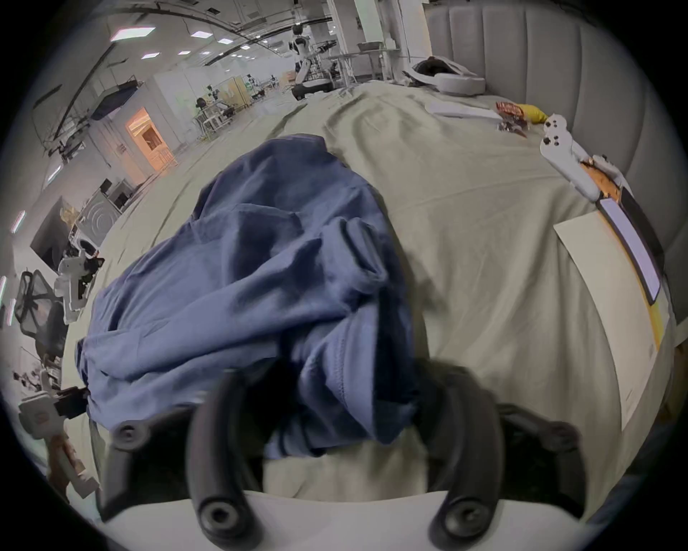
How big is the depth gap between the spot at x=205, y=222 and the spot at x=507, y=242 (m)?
0.068
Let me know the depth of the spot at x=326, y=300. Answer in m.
0.109
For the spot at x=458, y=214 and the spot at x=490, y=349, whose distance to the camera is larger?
spot at x=458, y=214
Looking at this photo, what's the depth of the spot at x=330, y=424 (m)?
0.082
